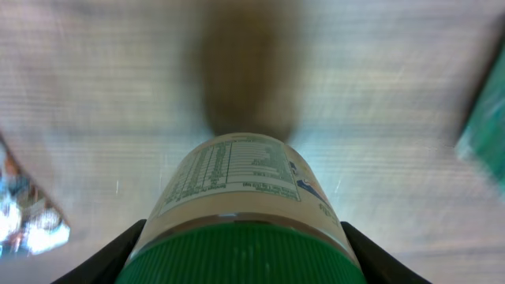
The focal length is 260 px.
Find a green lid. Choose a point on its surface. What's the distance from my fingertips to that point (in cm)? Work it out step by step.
Where the fingertips would meet: pixel (249, 235), depth ~ 9.5 cm
Green lid: pixel (232, 252), depth ~ 5.6 cm
Forward = object depth - fingertip depth = 5.6 - 9.5 = -3.9 cm
Right of the fingertips ~ -0.4 cm
Down from the fingertips ~ -1.0 cm
Total distance = sqrt(forward**2 + right**2 + down**2) = sqrt((-3.9)**2 + (-0.4)**2 + (-1.0)**2) = 4.0 cm
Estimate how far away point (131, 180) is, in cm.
16.6
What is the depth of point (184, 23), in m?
0.116
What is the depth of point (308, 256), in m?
0.058
